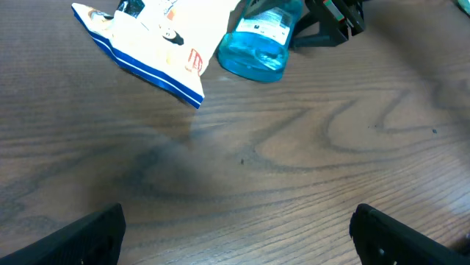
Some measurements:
| lateral and vertical gripper move to the blue mouthwash bottle at x=253, y=52 (inches; use signs: + is right and up) | (+0.7, +1.5) |
| the blue mouthwash bottle at x=253, y=52 ahead of fingertips along the tool axis (inches) | 7.6 |
| the snack bag at x=160, y=35 distance (gripper tips) (inches) | 6.9 |
